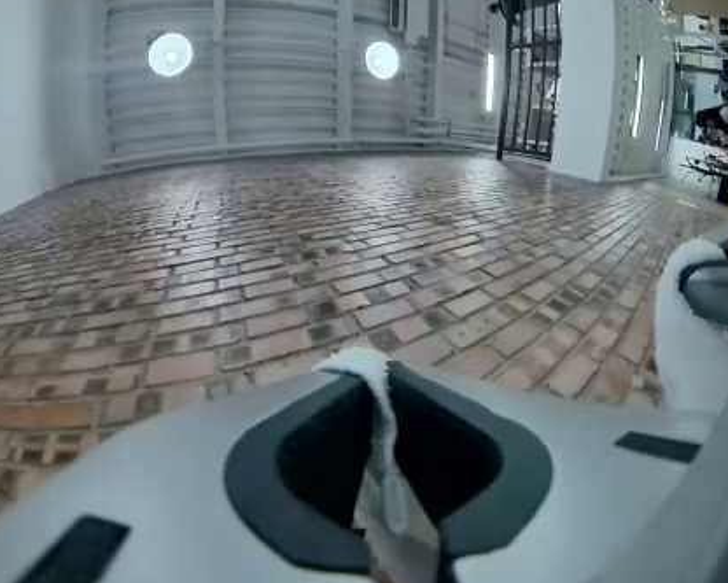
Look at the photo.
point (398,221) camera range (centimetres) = 94.1
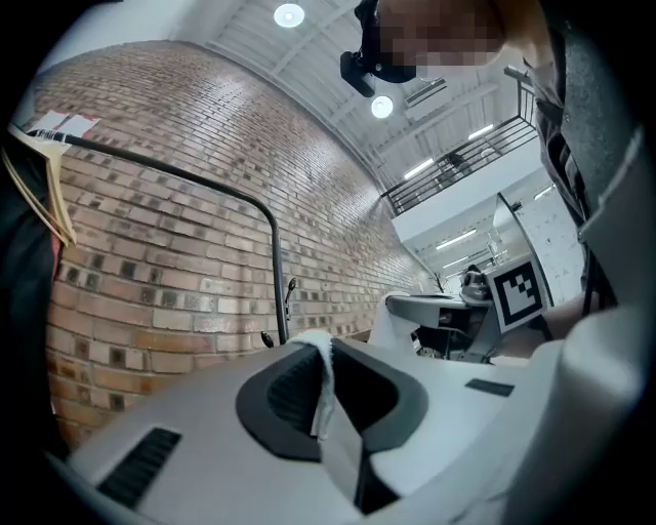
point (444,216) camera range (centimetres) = 258.1
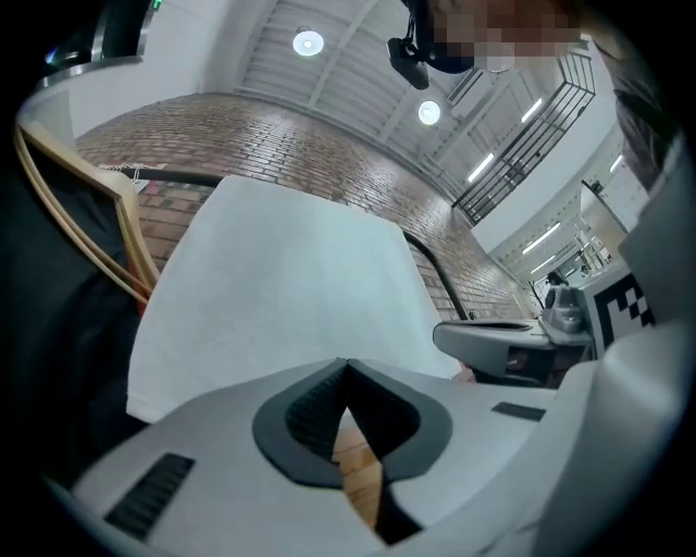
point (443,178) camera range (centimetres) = 432.5
